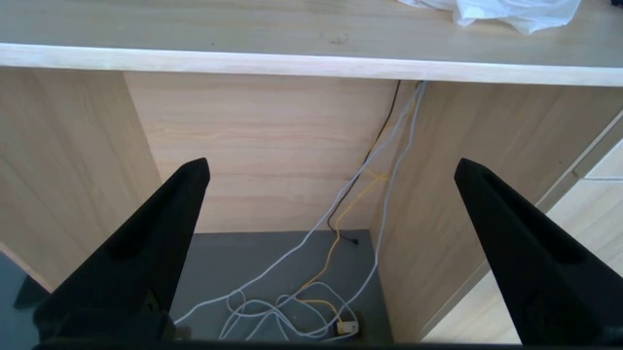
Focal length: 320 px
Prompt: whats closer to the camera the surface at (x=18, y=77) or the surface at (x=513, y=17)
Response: the surface at (x=513, y=17)

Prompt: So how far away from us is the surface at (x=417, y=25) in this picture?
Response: roughly 0.314 meters

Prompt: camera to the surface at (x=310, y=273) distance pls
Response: roughly 1.133 meters

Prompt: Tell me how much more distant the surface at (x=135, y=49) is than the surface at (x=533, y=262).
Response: roughly 0.165 meters

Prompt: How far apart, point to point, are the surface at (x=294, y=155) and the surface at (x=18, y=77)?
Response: roughly 0.642 meters

